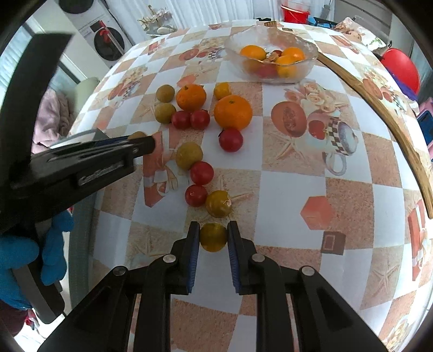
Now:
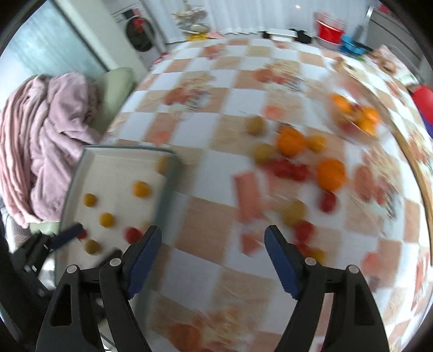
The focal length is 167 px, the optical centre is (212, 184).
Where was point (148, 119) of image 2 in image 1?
[96, 115]
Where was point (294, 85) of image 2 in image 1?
[215, 54]
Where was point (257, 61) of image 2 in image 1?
[187, 45]
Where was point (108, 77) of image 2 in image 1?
[77, 88]
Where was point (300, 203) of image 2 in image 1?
[189, 143]
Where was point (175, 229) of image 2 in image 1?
[102, 195]
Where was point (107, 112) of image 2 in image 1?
hidden
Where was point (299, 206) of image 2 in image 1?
[189, 148]
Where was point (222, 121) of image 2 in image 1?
[143, 100]
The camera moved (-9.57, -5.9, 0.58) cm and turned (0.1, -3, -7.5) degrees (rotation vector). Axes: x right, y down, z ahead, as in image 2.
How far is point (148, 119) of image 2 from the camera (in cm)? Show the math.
Same point in image 1: (96, 115)
Lens distortion: too large to triangulate
Depth ≈ 27.6 cm
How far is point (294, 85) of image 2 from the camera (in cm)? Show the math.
Same point in image 1: (215, 54)
Lens distortion: too large to triangulate
Depth ≈ 22.8 cm
